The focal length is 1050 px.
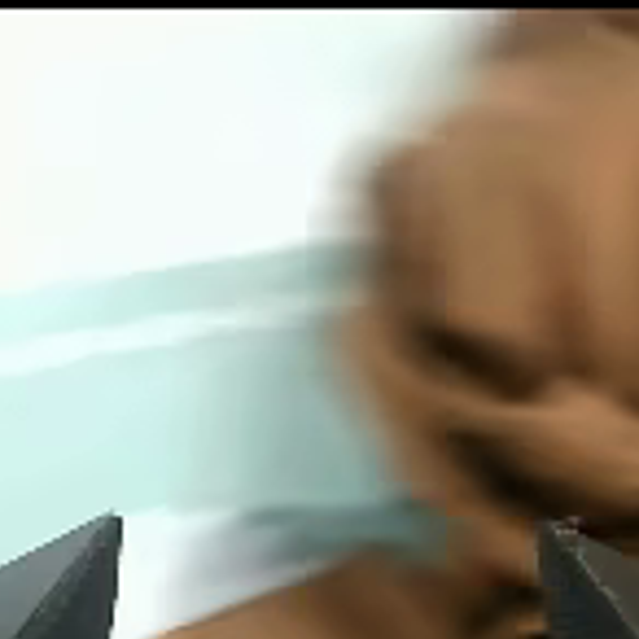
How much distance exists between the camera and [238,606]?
13.04 inches

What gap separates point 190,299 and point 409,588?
12.5cm

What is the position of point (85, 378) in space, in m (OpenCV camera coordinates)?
(-0.067, 0.017, 0.305)

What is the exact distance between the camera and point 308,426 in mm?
331

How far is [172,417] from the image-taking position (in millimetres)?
315

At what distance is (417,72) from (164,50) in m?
0.078

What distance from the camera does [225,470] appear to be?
323 mm

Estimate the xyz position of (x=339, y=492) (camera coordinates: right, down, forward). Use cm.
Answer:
(0.6, 5.6, 33.8)

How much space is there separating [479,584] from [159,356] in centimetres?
13.8

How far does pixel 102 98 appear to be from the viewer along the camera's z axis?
29.5cm

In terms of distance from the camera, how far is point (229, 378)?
1.049ft

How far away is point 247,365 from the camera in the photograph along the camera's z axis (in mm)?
321

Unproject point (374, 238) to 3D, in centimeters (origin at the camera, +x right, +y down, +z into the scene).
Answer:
(1.7, -2.5, 32.9)

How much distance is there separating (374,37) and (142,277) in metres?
0.100

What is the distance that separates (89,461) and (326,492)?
0.076m

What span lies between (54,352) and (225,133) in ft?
0.261

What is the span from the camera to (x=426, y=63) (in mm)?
327

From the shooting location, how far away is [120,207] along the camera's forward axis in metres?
0.301
